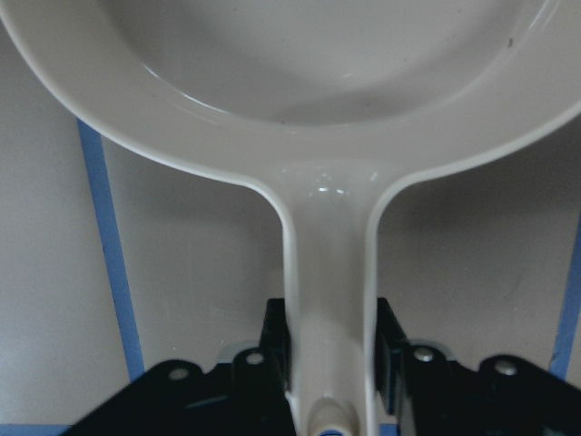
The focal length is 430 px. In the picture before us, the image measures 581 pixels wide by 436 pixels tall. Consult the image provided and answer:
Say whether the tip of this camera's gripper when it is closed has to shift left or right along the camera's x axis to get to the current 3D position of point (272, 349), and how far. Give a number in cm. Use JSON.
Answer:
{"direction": "left", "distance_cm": 1.8}

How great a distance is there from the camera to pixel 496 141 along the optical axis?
13.5cm

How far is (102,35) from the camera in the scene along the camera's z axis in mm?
170

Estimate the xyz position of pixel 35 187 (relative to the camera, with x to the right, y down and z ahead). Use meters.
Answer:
(-0.128, -0.014, 0.207)

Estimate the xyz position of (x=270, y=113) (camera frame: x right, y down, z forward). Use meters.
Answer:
(-0.012, -0.046, 0.188)

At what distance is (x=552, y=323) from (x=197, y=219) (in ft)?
0.641

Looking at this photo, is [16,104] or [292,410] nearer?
[292,410]

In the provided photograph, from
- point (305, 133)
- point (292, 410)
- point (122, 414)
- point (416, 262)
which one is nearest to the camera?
point (122, 414)

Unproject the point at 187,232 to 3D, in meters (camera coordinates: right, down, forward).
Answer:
(-0.055, 0.008, 0.213)

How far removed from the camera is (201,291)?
22.4cm

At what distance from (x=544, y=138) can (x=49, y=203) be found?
239 millimetres

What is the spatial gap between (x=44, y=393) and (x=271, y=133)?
20.5 centimetres

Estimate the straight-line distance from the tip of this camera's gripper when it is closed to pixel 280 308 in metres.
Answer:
0.024

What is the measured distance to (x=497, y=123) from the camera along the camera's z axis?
5.77 inches

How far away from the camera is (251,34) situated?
17.8cm

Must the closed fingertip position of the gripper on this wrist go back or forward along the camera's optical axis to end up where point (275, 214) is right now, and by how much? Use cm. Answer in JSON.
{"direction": "forward", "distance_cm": 5.0}

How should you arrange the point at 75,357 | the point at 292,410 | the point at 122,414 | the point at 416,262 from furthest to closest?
the point at 75,357 → the point at 416,262 → the point at 292,410 → the point at 122,414

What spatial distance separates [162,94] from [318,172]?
0.078 metres

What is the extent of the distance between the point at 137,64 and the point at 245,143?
0.057 meters

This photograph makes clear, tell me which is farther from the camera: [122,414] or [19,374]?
[19,374]

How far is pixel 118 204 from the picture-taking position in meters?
0.209

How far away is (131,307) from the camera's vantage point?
228 millimetres

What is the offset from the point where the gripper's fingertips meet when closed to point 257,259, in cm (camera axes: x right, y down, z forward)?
(-3.2, -1.7, 5.8)

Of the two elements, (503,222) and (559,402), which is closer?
(559,402)

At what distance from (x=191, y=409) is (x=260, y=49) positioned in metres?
0.142

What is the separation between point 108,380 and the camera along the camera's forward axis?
0.800 ft

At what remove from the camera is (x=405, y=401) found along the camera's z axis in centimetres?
9.9
